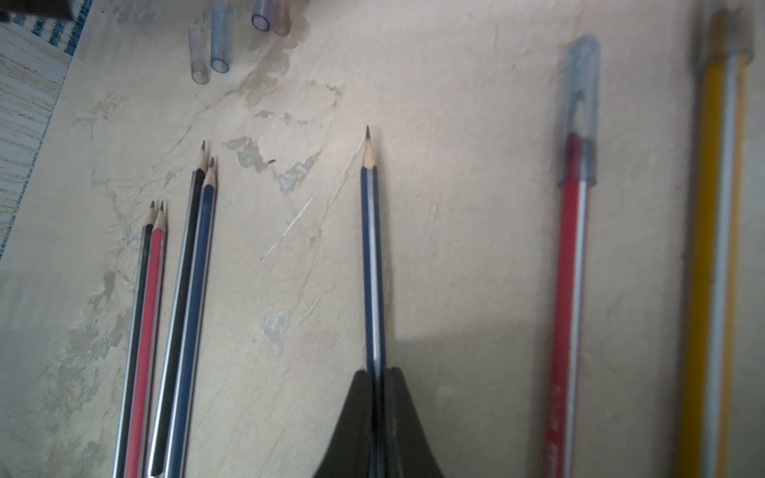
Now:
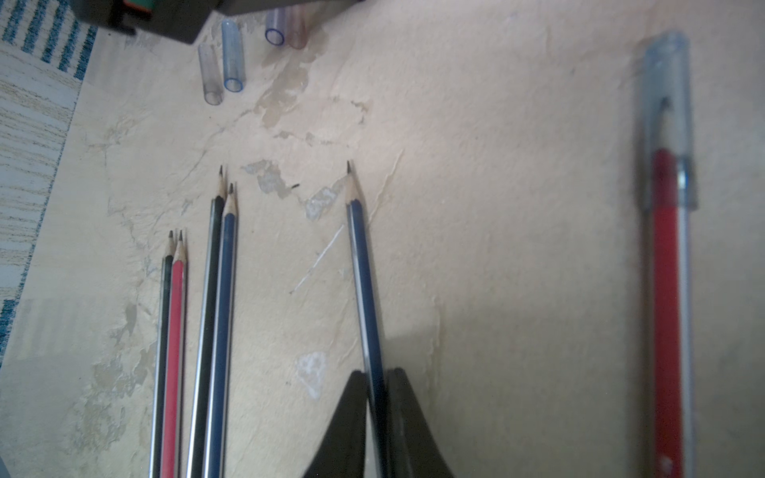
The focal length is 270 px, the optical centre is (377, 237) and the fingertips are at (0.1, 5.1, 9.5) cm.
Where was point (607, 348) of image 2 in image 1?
[523, 302]
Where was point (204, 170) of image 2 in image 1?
[188, 145]
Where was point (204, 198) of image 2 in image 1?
[187, 171]
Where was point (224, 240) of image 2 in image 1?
[202, 210]
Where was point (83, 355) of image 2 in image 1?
[59, 321]
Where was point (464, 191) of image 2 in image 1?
[417, 168]
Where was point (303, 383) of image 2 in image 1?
[268, 340]
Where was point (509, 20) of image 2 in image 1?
[465, 19]
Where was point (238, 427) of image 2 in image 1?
[206, 382]
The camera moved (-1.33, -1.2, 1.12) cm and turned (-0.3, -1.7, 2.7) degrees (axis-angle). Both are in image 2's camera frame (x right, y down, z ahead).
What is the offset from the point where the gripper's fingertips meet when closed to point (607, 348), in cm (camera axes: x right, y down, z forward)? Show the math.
Match in image 1: (523, 302)
Lens distortion: small
With the camera's turn undone = (523, 302) rotated by (0.3, 1.7, -2.7) degrees = (536, 294)
Parallax in x = 536 − 607 = -71 px
Pixels from centre = 536 − 377 = 159 px
Depth = (focal length × move right − pixels from centre × move ahead) / parallax = (270 × (-1.33) − 159 × 1.12) / (-71) = (-359.1 − 178.08) / (-71) = -537.18 / (-71) = 7.6 cm
Right of the camera ≈ 6.5 cm
Down from the camera ≈ 2.9 cm
From the fingertips = (right, down, depth) − fingertips = (6.5, 2.9, 7.6) − (0.1, 5.1, 9.5) = (6.4, -2.2, -1.9) cm
Between the fingers? no
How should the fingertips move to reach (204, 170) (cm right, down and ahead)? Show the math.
Match in image 1: (188, 145)
Lens distortion: small, but non-square pixels can throw off triangulation
Depth by eye ≈ 17.0 cm
Right of the camera ≈ -10.9 cm
Down from the camera ≈ -3.9 cm
From the fingertips = (right, down, depth) − fingertips = (-10.9, -3.9, 17.0) − (0.1, 5.1, 9.5) = (-11.0, -9.0, 7.5) cm
Between the fingers? no
